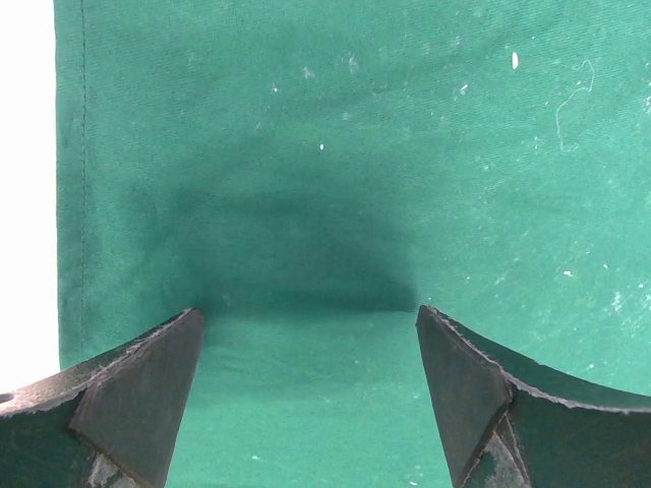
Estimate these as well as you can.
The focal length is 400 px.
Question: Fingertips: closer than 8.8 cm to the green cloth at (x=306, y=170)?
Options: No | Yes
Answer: Yes

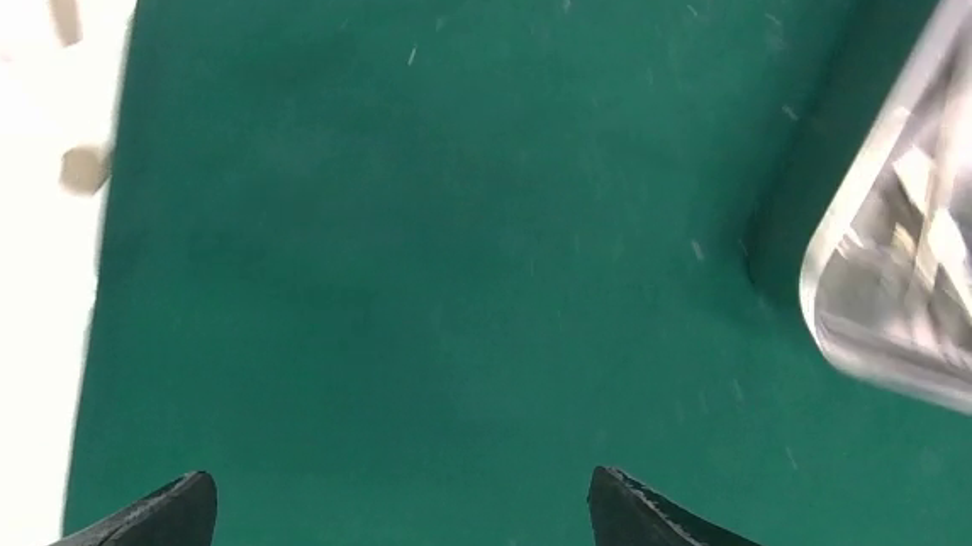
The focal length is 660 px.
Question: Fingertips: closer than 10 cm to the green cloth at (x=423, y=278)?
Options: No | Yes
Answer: Yes

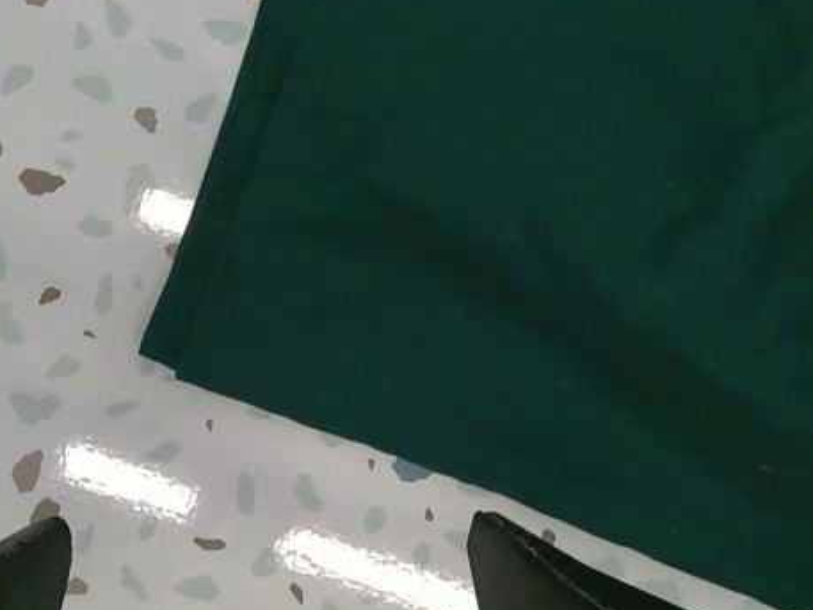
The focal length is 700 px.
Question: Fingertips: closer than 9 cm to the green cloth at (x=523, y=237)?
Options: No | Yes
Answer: No

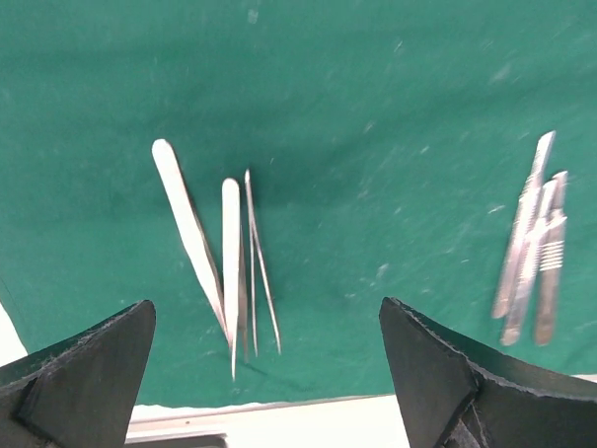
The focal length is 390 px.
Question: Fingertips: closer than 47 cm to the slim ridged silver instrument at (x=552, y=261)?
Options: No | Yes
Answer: Yes

